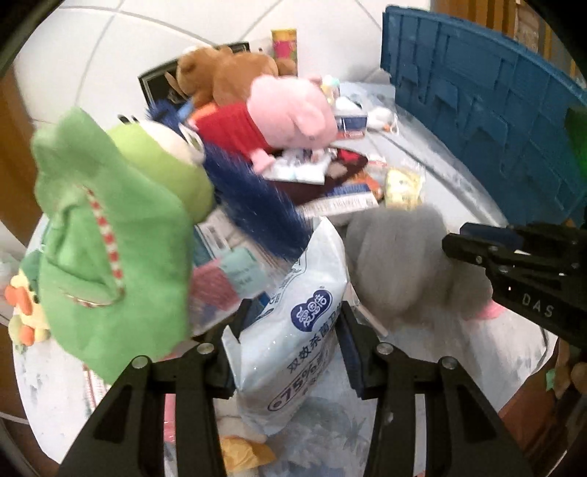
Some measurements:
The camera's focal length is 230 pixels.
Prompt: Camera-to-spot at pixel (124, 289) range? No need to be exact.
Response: 122 mm.

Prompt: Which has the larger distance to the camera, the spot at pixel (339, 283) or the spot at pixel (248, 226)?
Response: The spot at pixel (248, 226).

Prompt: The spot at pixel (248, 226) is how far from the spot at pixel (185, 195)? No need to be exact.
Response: 67 mm.

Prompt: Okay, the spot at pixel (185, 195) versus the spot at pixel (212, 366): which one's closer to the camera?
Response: The spot at pixel (212, 366).

